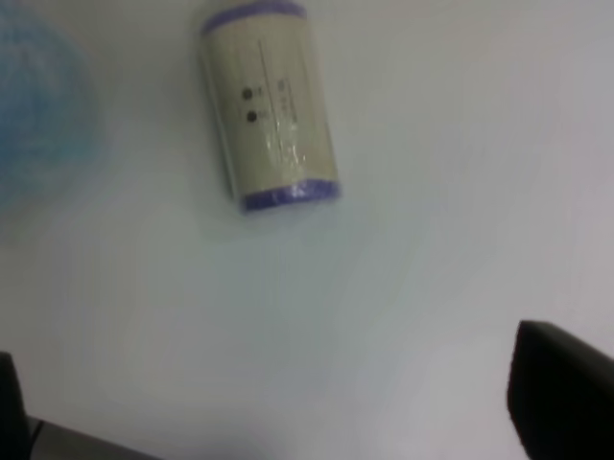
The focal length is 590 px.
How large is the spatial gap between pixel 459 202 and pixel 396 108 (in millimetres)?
73

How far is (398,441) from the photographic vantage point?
1.258 ft

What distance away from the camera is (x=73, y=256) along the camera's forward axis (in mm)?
374

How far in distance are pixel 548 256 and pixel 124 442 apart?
0.301 meters

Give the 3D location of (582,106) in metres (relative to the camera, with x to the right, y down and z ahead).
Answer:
(0.176, -0.089, 0.388)

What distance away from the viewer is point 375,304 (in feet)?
1.244

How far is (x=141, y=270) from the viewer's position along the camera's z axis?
0.373 m

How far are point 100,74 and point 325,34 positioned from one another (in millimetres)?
145

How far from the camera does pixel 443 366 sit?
380mm

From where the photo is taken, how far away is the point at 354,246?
37.9 centimetres

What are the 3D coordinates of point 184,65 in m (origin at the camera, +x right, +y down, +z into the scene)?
(-0.082, -0.113, 0.377)

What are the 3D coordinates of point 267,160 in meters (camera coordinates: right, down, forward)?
(-0.027, -0.048, 0.344)

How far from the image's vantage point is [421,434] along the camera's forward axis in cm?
38.4

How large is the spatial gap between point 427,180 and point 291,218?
9.2 centimetres

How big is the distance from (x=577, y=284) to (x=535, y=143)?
9.6 cm

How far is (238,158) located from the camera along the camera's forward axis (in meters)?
0.353

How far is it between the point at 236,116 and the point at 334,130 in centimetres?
6.6

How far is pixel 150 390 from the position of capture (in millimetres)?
378
